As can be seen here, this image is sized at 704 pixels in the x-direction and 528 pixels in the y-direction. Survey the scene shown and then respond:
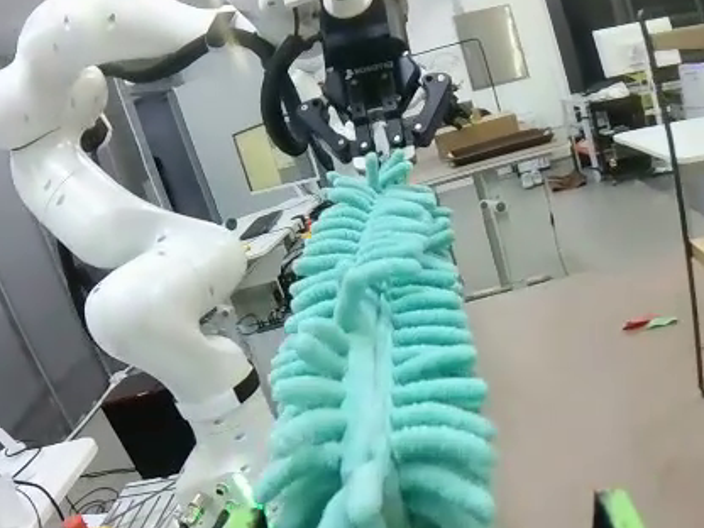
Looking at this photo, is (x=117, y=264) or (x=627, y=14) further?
(x=627, y=14)

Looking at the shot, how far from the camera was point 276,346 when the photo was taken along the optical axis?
97.31 inches

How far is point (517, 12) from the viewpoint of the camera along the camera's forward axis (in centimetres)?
577.2

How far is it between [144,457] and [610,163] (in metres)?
4.421

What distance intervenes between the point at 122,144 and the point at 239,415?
4.787m

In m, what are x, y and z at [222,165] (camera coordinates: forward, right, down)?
(5.739, -1.249, -0.965)

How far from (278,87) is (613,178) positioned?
5027 mm

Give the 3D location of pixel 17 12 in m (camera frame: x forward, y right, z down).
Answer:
(3.152, -2.072, -1.594)

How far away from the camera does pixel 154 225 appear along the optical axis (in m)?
0.773

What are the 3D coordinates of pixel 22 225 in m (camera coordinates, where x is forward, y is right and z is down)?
(3.569, -2.144, -0.298)

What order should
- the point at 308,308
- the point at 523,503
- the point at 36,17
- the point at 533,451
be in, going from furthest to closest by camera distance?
1. the point at 36,17
2. the point at 533,451
3. the point at 523,503
4. the point at 308,308

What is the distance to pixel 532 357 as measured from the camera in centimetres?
70.1

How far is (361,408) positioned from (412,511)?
0.031 meters

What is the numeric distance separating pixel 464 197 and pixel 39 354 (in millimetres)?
3181

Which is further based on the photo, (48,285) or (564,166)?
(564,166)

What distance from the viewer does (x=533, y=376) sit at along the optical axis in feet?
2.165

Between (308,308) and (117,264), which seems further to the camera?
(117,264)

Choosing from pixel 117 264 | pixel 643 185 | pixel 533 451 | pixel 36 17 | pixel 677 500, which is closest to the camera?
pixel 677 500

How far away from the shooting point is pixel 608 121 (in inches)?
193.04

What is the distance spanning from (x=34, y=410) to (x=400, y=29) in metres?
3.622

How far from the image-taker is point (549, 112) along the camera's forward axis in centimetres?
605.7

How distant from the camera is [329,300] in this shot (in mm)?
233

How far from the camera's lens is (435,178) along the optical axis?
2.085 m
